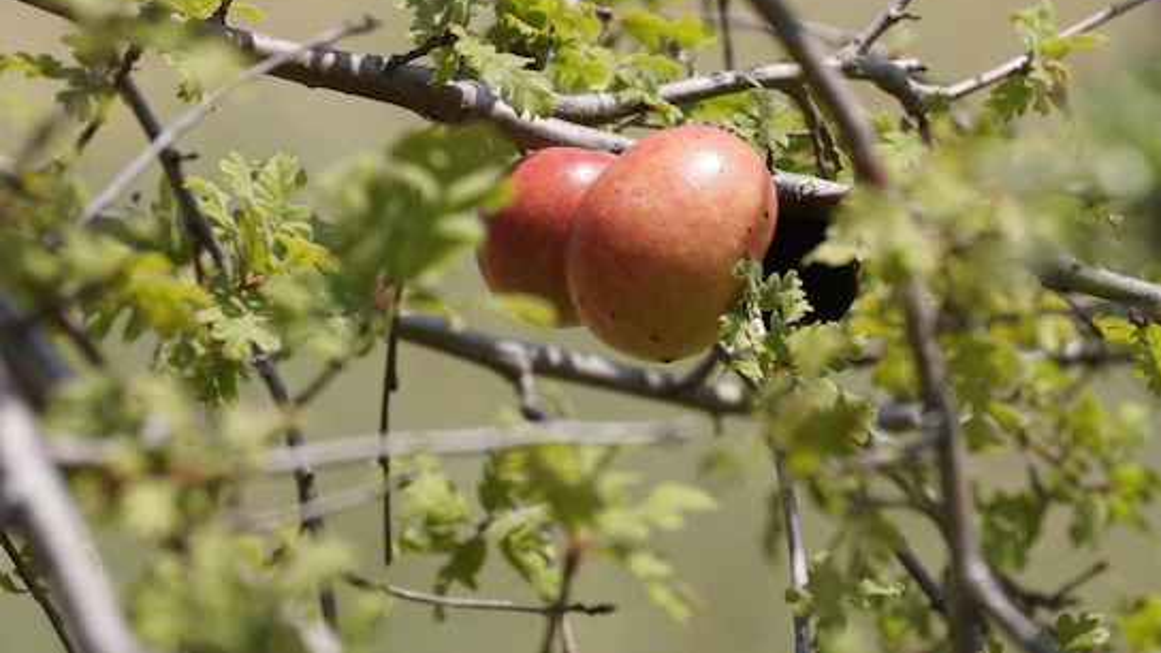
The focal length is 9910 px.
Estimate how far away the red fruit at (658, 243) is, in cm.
209.1
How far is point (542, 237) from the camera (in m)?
2.118
